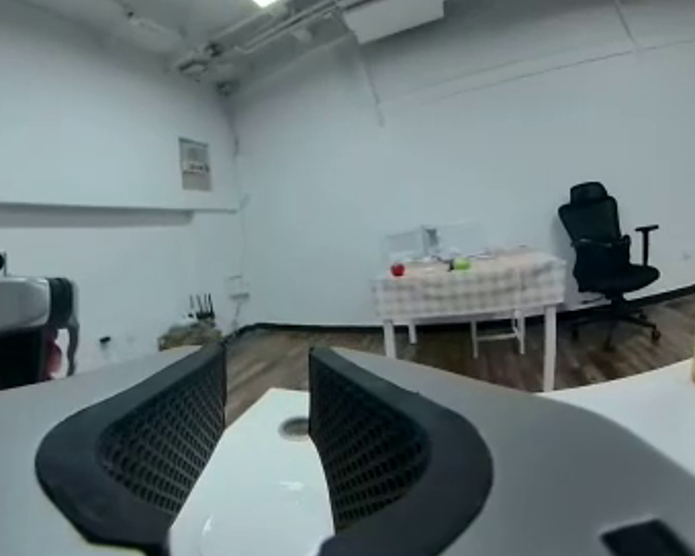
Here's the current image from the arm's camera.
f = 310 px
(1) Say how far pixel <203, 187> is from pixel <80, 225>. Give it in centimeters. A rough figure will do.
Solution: They're about 134 cm apart.
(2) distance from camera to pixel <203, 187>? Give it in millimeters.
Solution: Somewhere near 2786 mm.
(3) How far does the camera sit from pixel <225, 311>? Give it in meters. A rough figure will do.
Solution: Depth: 3.20 m.
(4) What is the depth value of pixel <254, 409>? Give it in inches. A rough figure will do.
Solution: 21 in.
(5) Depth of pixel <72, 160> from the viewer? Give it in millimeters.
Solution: It's 1496 mm away.
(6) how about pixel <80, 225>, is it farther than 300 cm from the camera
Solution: No
